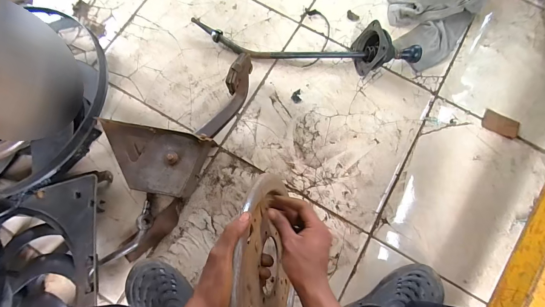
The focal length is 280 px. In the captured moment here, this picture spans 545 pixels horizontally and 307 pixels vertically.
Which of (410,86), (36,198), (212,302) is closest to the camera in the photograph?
(212,302)

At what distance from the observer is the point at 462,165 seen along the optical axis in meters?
0.669

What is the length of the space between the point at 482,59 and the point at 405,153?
1.078 ft

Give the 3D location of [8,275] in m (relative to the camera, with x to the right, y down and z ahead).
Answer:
(-0.514, 0.237, 0.542)

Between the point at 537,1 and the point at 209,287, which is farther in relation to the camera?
the point at 537,1

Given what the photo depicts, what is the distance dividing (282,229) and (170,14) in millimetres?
636

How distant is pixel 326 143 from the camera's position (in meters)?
0.680

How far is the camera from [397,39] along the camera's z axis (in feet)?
2.395

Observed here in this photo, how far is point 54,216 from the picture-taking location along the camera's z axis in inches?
23.17

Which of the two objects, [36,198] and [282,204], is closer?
[282,204]

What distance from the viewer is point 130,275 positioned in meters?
0.563

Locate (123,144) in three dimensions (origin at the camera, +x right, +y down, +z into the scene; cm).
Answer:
(-31.7, -2.0, 59.2)

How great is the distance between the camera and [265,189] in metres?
0.442

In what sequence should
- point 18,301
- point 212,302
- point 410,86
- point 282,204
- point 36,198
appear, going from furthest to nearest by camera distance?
point 410,86
point 36,198
point 18,301
point 282,204
point 212,302

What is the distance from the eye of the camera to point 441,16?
725 mm

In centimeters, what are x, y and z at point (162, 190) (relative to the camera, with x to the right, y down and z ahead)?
(-23.0, 7.7, 58.4)

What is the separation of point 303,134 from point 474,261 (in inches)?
18.95

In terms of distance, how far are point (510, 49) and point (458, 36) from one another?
136 mm

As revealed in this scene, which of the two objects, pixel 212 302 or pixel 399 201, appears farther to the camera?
pixel 399 201

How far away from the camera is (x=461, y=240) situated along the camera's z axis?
2.093 ft

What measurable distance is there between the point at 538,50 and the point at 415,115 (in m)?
0.388

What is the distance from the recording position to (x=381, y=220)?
644 millimetres

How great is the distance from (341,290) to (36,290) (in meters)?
0.638
